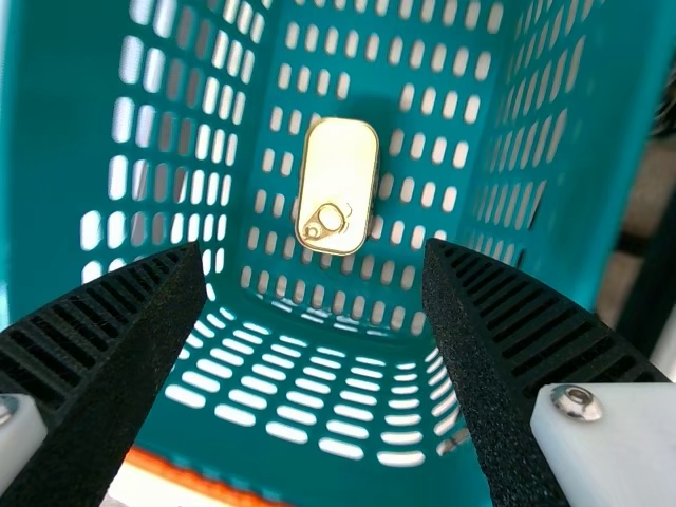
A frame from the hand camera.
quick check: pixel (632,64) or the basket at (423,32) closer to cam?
pixel (632,64)
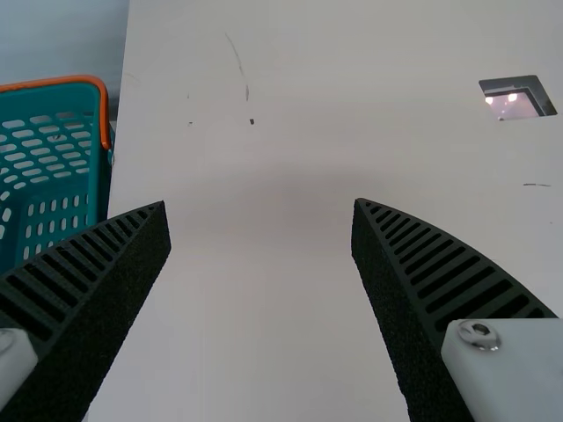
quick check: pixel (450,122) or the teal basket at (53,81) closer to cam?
pixel (450,122)
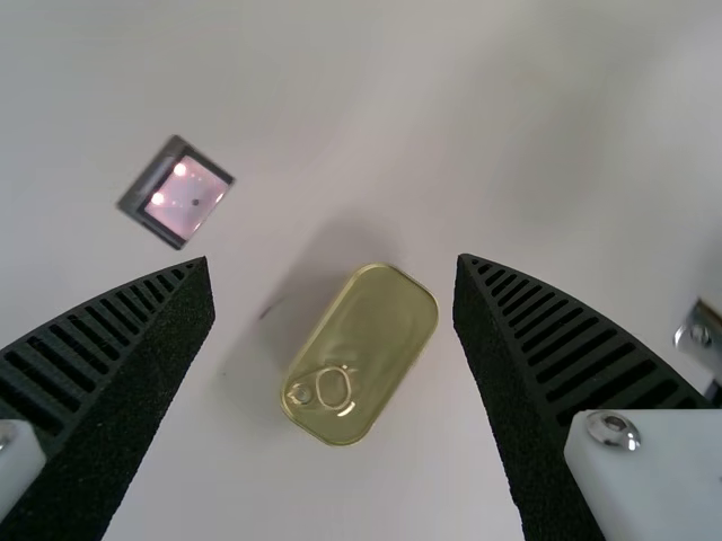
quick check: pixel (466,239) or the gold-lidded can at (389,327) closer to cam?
the gold-lidded can at (389,327)
